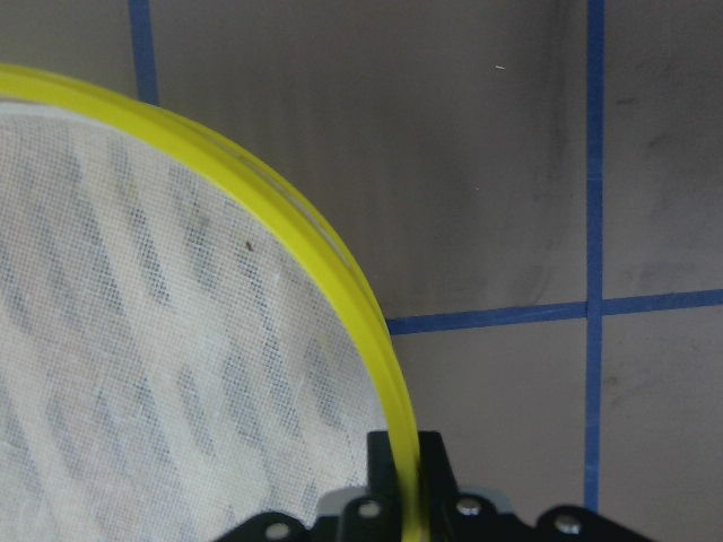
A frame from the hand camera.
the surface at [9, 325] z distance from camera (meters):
0.163
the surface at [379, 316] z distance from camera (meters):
0.135
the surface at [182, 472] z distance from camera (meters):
0.176
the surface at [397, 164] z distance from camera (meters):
0.288
